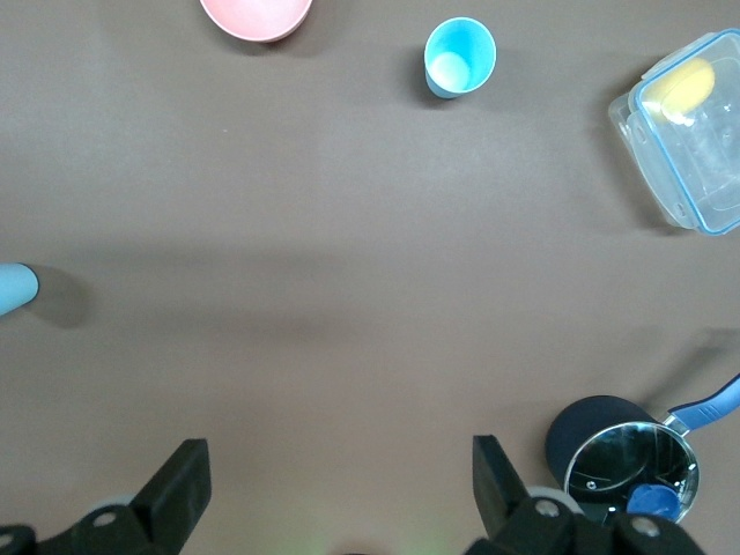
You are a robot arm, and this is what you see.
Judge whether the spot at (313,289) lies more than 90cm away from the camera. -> no
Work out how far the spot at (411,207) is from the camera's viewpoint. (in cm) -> 58.4cm
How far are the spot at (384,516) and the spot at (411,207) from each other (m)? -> 0.460m
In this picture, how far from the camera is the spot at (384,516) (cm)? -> 67.0cm
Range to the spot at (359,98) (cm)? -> 56.0cm
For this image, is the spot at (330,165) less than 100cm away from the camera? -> yes
